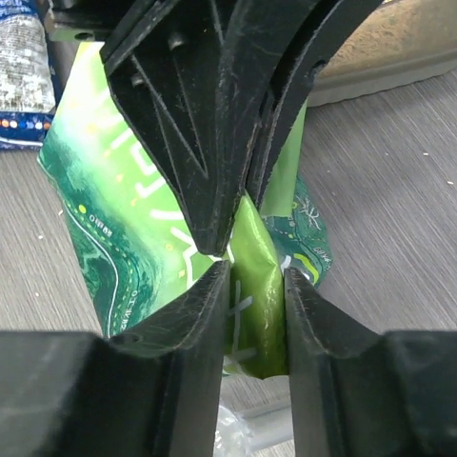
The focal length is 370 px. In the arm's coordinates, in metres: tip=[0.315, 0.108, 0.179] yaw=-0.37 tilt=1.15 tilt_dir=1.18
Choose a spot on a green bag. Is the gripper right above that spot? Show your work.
Green bag: at (139, 257)
Going straight down, the gripper lands at: (255, 273)
Offset right in the image ≈ -0.057 m
Offset up in the image ≈ 0.012 m
Image right, in the arm's axes = (cos(yaw), sin(yaw)) = (cos(-0.37), sin(-0.37)) = (0.932, -0.362)
Image up, in the arm's axes = (-sin(yaw), cos(yaw)) = (0.362, 0.932)
Move = offset right × image right + offset up × image up = -0.057 × (0.932, -0.362) + 0.012 × (0.362, 0.932) = (-0.049, 0.032) m
Goal = tip + move = (0.315, 0.108) + (-0.049, 0.032) = (0.266, 0.140) m
Distance to move = √((-0.049)² + 0.032²) = 0.059 m
Lined up (within 0.02 m)? 0.059 ≥ 0.02, so no
